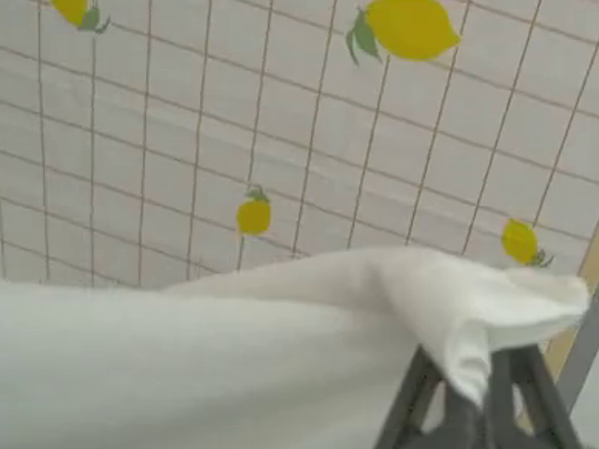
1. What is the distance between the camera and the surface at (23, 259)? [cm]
about 83.4 cm
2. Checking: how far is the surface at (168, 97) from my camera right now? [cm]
about 68.9 cm
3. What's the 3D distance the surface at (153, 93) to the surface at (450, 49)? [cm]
about 26.3 cm
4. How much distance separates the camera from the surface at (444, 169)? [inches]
about 24.3 in
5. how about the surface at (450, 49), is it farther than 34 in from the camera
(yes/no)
no
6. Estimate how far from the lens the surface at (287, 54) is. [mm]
about 631 mm
